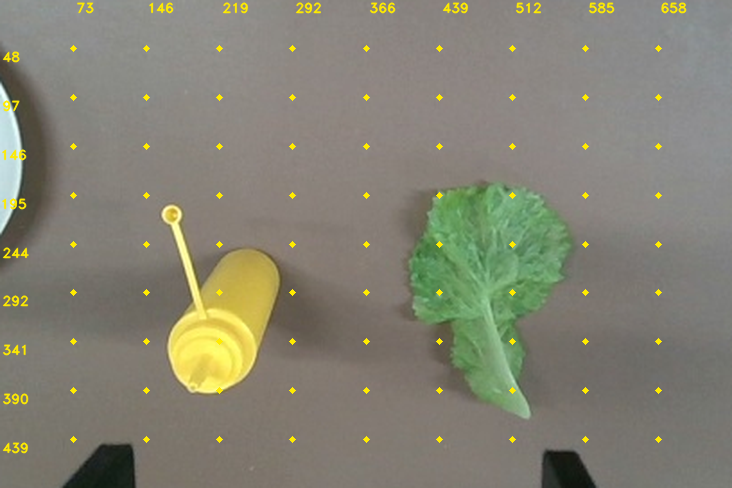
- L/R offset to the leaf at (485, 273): right 82 millimetres
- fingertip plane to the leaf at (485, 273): 334 millimetres
